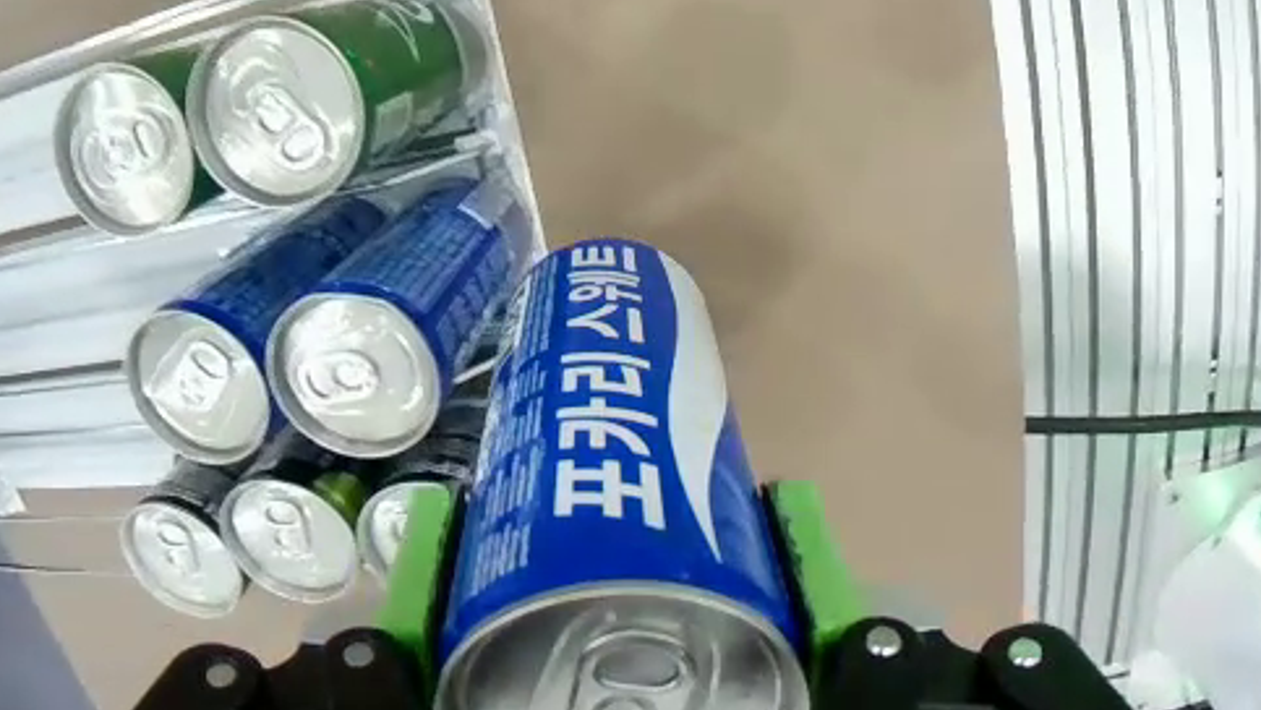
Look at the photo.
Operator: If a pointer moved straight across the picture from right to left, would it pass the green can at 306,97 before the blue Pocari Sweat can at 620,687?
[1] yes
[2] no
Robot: [2] no
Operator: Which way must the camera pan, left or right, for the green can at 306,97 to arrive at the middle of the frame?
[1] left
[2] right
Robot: [1] left
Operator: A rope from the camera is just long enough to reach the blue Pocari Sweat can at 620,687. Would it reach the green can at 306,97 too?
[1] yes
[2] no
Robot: [2] no
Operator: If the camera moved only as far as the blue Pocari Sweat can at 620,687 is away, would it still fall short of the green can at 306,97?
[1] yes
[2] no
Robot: [1] yes
